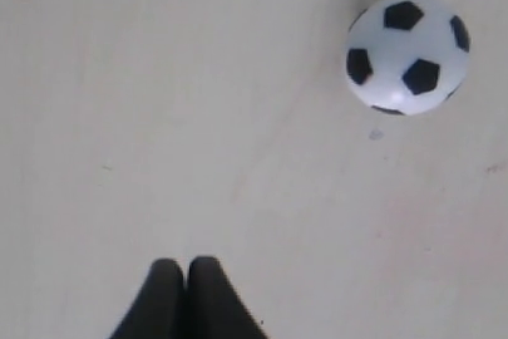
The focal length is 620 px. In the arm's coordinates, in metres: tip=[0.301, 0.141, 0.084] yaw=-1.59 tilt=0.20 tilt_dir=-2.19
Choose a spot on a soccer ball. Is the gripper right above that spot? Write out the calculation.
Soccer ball: pixel (405, 57)
Where the gripper would land: (140, 109)
Offset right in the picture ≈ 0.069 m
Offset up in the picture ≈ 0.027 m
Picture right, in the arm's axes = (cos(yaw), sin(yaw)) = (cos(-1.59), sin(-1.59)) = (-0.019, -1.000)
Picture up, in the arm's axes = (-sin(yaw), cos(yaw)) = (1.000, -0.019)
Move = offset right × picture right + offset up × picture up = 0.069 × (-0.019, -1.000) + 0.027 × (1.000, -0.019) = (0.026, -0.070) m
Target = tip + move = (0.301, 0.141) + (0.026, -0.070) = (0.327, 0.071) m
Distance to move = √(0.026² + (-0.070)²) = 0.075 m
Lined up (within 0.02 m)? 0.075 ≥ 0.02, so no
